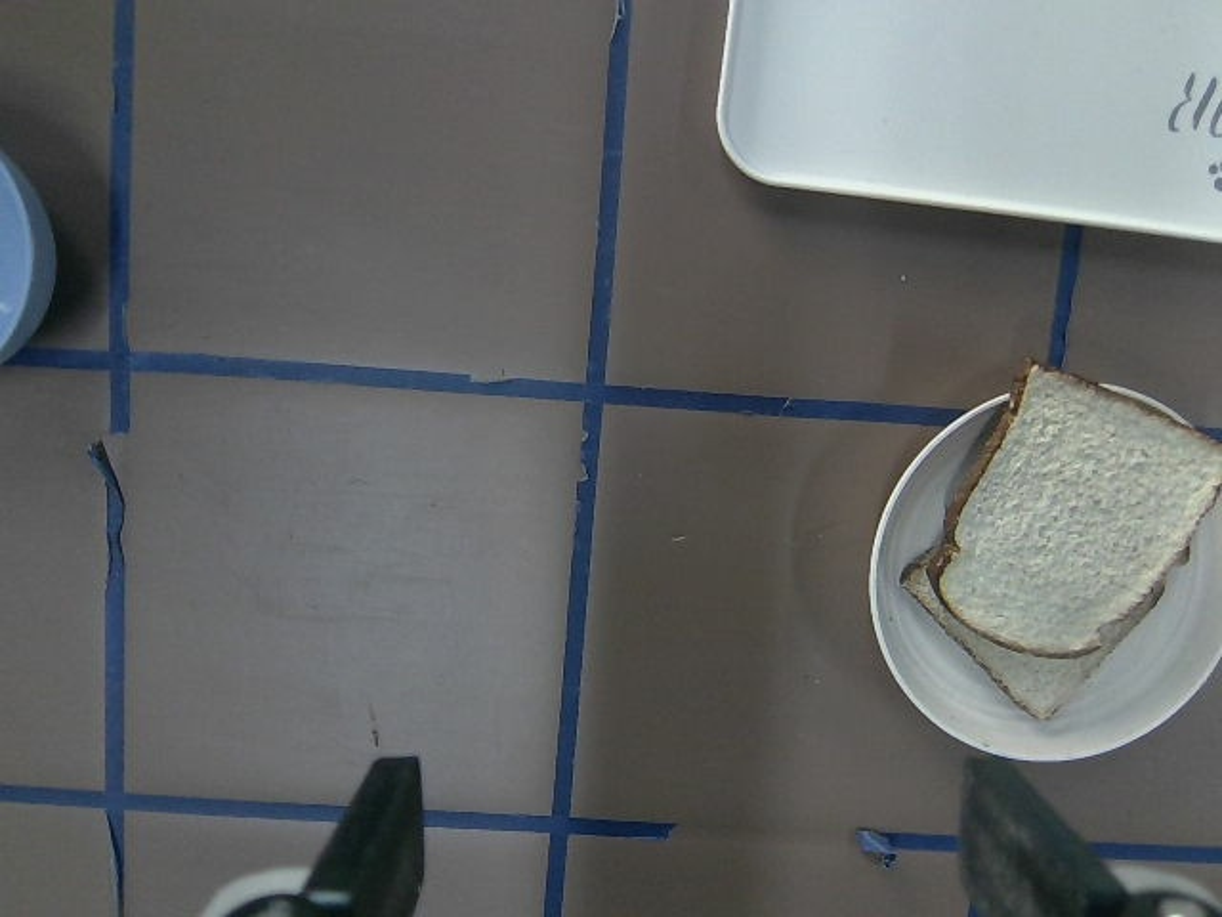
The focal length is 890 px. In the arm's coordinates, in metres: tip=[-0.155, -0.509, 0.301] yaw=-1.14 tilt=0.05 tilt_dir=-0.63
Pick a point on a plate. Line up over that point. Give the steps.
Plate: pixel (1165, 660)
Where the gripper would land: (617, 519)
Error right in the picture ≈ 0.298 m
Error up in the picture ≈ -0.084 m
Picture right, in the arm's axes = (cos(yaw), sin(yaw)) = (cos(-1.14), sin(-1.14)) = (0.418, -0.909)
Picture up, in the arm's axes = (-sin(yaw), cos(yaw)) = (0.909, 0.418)
Move = error right * picture right + error up * picture up = 0.298 * (0.418, -0.909) + (-0.084) * (0.909, 0.418) = (0.048, -0.306) m
Target = tip + move = (-0.155, -0.509) + (0.048, -0.306) = (-0.107, -0.815) m
Length of the move = sqrt(0.048^2 + (-0.306)^2) = 0.310 m
Lined up already (within 0.02 m)? 0.310 >= 0.02, so no
